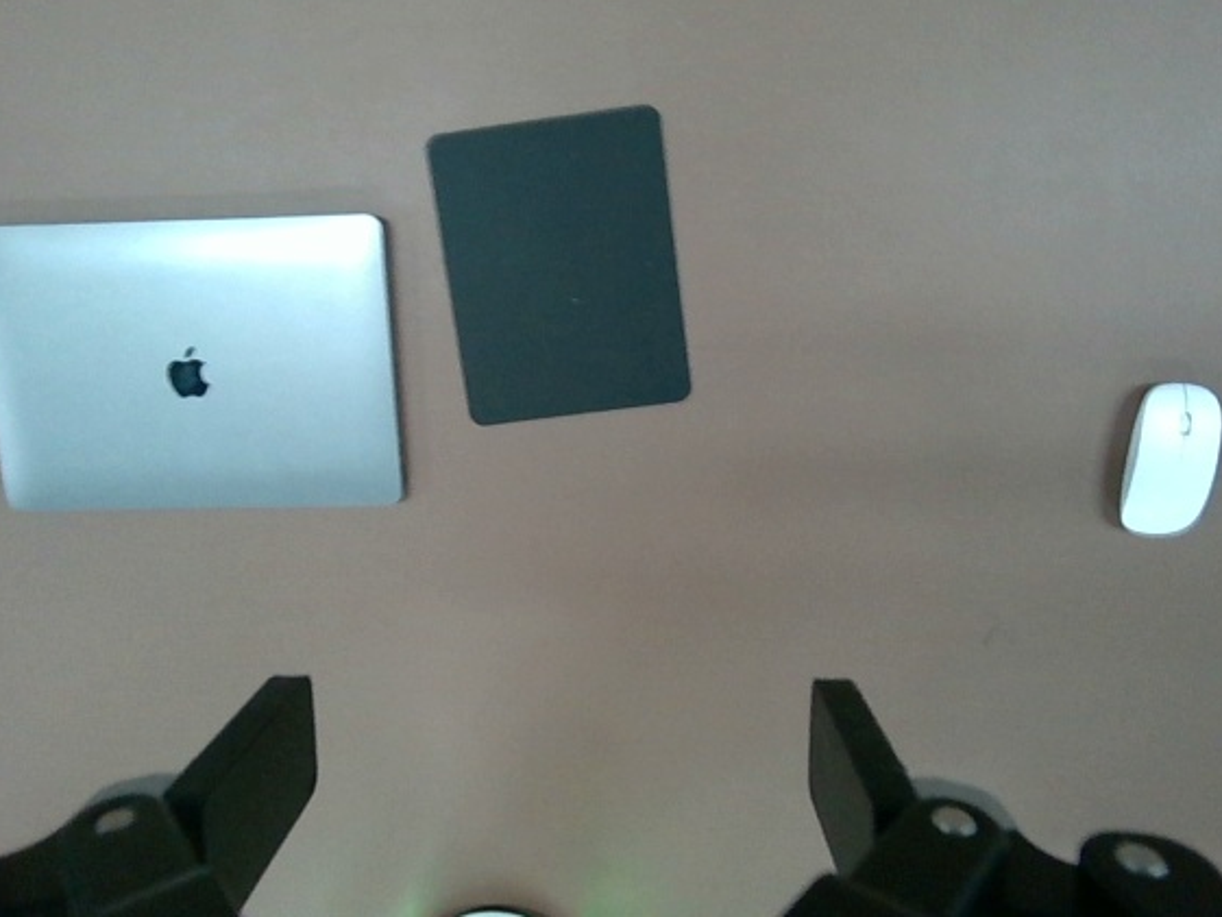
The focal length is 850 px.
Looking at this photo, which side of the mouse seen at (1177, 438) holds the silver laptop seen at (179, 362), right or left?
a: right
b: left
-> b
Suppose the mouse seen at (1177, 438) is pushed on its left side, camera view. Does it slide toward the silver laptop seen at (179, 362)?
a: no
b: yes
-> a
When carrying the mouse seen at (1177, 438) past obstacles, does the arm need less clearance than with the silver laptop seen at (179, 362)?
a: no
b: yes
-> b
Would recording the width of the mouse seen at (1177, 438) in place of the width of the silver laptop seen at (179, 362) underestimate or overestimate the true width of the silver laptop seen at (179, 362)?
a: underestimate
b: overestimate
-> a
